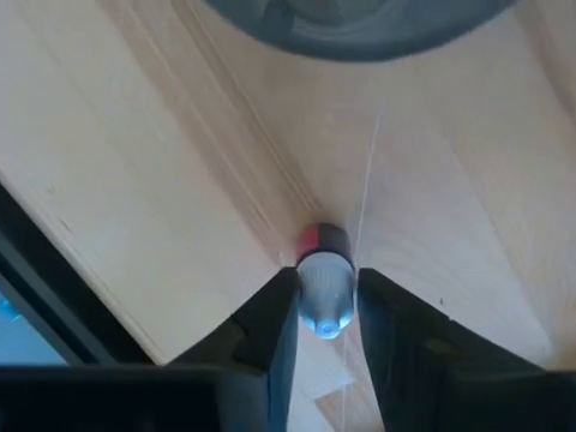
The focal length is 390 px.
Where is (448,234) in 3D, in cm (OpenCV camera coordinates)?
(5.5, 0.6, 13.1)

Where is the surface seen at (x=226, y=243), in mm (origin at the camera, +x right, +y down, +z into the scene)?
(-22, 10, 139)

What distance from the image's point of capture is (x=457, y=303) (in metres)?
0.14

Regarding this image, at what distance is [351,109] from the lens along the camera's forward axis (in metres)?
0.12

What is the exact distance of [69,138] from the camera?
13.1 centimetres

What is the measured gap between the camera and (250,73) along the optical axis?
119 millimetres

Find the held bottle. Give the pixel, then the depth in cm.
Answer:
(327, 288), 10.2 cm

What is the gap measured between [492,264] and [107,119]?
5.48 inches

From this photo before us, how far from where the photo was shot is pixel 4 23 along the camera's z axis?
0.12 metres

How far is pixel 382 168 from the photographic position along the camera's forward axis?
0.411 feet

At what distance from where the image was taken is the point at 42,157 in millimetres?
135

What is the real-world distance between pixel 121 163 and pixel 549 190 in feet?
0.46

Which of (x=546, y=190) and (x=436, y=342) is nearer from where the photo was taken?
(x=436, y=342)

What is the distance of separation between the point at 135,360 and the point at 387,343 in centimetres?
11.4

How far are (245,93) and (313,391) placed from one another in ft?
0.39

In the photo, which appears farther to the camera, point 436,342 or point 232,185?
point 232,185

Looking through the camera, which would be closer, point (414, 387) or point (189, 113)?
point (414, 387)

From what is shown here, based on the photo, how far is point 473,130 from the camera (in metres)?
0.12
